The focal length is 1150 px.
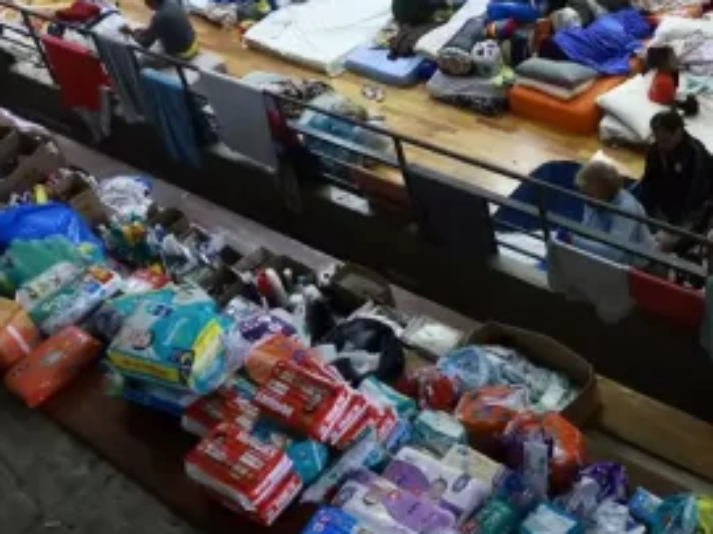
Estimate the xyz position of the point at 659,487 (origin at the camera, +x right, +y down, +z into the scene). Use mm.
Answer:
(1602, 1155, 6130)

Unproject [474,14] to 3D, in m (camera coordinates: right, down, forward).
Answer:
(1.06, -2.26, 10.04)

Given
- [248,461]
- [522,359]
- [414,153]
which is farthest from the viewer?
[414,153]

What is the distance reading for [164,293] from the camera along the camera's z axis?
5.96 metres

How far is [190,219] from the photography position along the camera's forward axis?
8632 millimetres

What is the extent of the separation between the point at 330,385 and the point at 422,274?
2422mm

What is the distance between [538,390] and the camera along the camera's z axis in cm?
644

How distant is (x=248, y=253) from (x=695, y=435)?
3158 mm

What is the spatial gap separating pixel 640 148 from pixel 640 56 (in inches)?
41.0

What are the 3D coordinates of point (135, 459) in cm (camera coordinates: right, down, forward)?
(-98, 84, 525)

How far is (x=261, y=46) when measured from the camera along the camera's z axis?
35.6 feet

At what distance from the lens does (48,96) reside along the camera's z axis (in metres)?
9.69

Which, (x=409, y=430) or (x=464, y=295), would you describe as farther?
(x=464, y=295)

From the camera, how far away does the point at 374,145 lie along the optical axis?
28.1ft

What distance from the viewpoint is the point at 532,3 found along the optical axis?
32.1 ft

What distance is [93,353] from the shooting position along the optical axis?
230 inches

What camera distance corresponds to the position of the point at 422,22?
10.3m

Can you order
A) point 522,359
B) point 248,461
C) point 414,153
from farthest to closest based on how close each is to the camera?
point 414,153, point 522,359, point 248,461

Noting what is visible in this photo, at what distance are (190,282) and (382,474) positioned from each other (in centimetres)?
227

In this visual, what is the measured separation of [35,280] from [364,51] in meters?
4.74

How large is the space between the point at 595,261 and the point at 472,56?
12.0 ft
